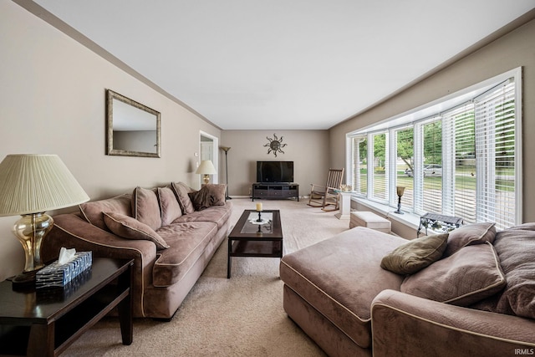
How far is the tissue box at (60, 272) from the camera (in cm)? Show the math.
Edges: (35, 284), (92, 260)
Real size ≈ 33.6 cm
Size in the image = √((92 - 35)² + (284 - 260)²) = 62 px
Focal length ≈ 200 px
Distance = focal length × real size / size in the image = 200 × 33.6 / 62 = 108.4 cm
